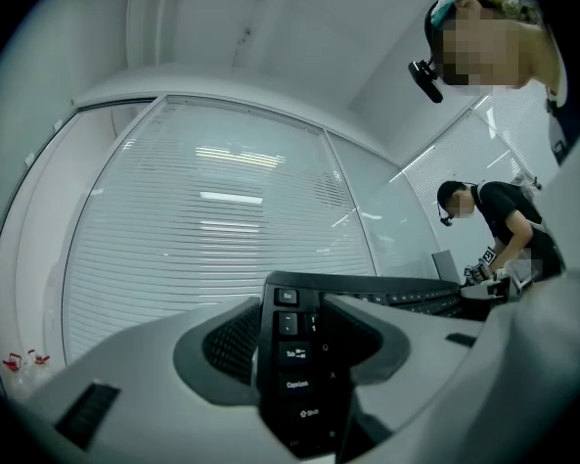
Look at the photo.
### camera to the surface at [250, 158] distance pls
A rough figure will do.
0.6 metres

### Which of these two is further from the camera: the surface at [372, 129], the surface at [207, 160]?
the surface at [372, 129]

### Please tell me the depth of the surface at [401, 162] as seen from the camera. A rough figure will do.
1.5 metres

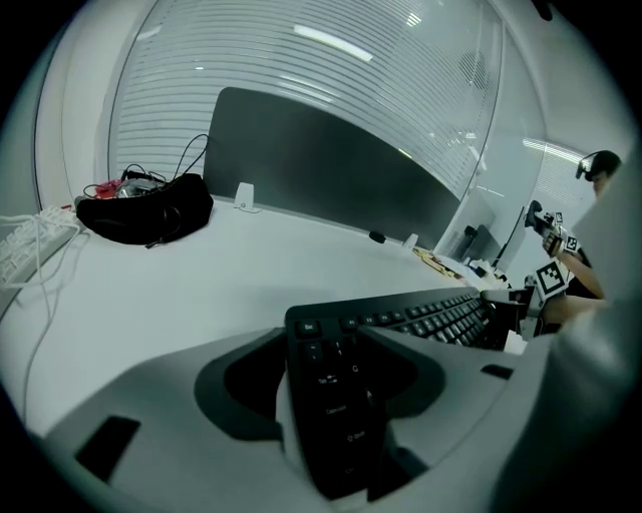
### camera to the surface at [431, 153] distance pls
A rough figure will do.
0.4 metres

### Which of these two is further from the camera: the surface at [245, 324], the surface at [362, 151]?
the surface at [362, 151]

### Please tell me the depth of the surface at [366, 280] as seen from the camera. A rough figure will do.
0.2 metres

